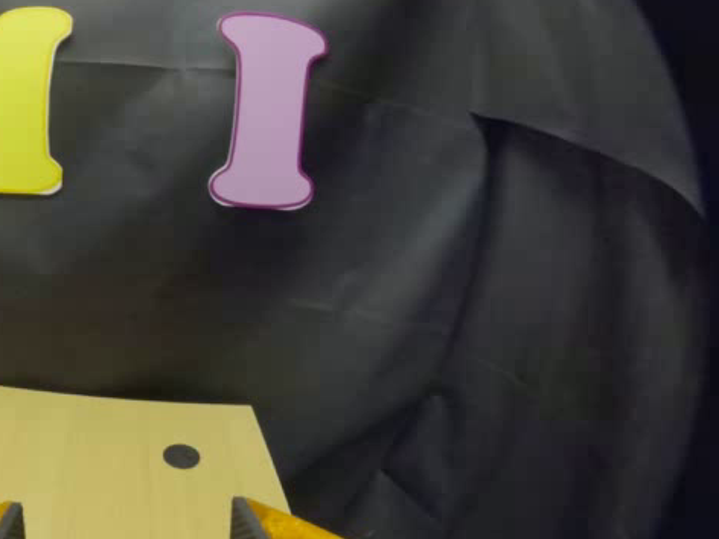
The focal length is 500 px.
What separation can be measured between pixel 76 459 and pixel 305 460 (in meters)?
0.484

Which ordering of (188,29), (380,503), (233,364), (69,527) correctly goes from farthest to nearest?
(380,503)
(233,364)
(188,29)
(69,527)

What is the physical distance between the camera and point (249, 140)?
68.9 cm

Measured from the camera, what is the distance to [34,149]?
57.0 cm

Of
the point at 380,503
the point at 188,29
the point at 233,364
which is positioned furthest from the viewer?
the point at 380,503

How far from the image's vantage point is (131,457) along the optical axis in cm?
61.4

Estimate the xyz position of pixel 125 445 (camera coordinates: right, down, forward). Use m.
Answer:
(-0.330, 0.296, 0.634)

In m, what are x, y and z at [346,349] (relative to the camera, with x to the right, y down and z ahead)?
(-0.020, 0.156, 0.882)

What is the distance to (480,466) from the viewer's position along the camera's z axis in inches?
36.57

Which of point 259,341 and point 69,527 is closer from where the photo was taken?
point 69,527

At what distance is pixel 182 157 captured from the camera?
65.2cm

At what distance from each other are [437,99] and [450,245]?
0.285 meters

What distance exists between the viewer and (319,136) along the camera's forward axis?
29.34 inches

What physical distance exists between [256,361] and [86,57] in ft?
1.985

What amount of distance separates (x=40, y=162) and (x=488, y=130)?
77.6 centimetres

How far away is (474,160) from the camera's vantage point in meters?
0.894

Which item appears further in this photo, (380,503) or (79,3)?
(380,503)

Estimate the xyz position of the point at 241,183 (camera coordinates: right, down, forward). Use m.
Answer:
(-0.163, -0.142, 0.703)

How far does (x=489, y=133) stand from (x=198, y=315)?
672mm

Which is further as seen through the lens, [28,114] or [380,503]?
[380,503]

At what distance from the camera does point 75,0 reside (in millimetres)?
538

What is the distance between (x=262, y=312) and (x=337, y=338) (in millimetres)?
151

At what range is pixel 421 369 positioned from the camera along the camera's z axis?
0.983m
